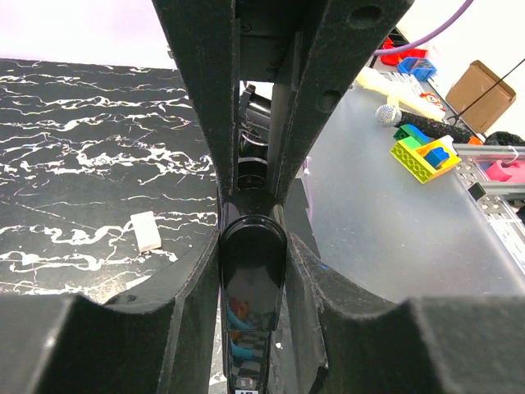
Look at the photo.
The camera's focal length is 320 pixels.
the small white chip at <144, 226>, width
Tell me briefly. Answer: The breadth of the small white chip at <144, 226> is about 30 mm.
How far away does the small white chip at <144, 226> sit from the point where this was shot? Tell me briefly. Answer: Along the camera's viewing axis, the small white chip at <144, 226> is 448 mm out.
